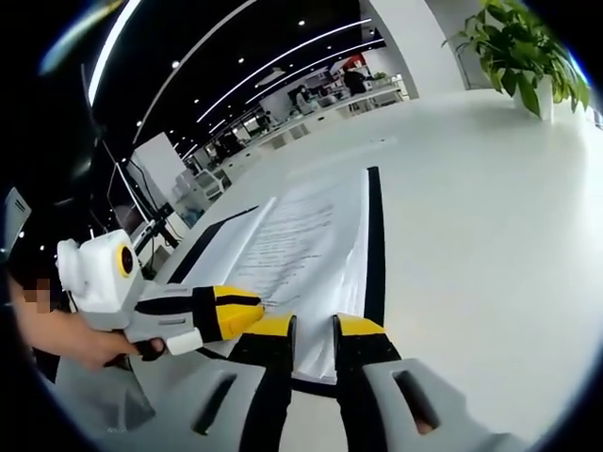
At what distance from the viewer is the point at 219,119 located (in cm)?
474.7

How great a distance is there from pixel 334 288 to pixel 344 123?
32.92 inches

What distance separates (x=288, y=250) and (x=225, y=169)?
294.5cm

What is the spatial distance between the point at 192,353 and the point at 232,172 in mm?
2889

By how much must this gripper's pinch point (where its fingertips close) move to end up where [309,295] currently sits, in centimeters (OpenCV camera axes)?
(-0.4, -0.7, 3.5)

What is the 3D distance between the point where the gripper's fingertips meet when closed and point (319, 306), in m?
0.020

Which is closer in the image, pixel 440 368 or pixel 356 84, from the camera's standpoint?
pixel 440 368

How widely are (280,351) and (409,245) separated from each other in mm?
145

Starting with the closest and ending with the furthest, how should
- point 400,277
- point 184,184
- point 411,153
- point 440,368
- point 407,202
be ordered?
point 440,368
point 400,277
point 407,202
point 411,153
point 184,184

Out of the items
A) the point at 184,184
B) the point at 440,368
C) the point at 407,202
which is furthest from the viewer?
the point at 184,184

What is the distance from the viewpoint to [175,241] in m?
0.704

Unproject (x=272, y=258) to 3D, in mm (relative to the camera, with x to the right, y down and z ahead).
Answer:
(-44, 34, 235)

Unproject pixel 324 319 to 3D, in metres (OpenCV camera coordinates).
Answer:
(0.011, 0.065, 0.134)

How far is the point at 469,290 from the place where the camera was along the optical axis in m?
0.103

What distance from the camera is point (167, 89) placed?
7.391 ft

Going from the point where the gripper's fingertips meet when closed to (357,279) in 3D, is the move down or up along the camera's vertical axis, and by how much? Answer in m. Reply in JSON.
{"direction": "up", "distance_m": 0.021}

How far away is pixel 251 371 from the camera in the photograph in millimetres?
55

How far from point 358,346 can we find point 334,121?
2406mm

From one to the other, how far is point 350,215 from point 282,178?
13.73 inches

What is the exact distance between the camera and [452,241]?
0.141 metres

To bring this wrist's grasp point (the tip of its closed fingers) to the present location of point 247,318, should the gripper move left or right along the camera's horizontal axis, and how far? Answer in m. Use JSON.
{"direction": "left", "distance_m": 0.058}

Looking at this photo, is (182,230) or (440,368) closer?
(440,368)

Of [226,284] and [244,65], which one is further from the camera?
[244,65]

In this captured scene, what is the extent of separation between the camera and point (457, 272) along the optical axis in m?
0.119

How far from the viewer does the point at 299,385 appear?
112 mm

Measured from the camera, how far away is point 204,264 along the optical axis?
0.346 metres

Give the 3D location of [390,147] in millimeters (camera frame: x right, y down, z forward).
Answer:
(166, -169, 357)
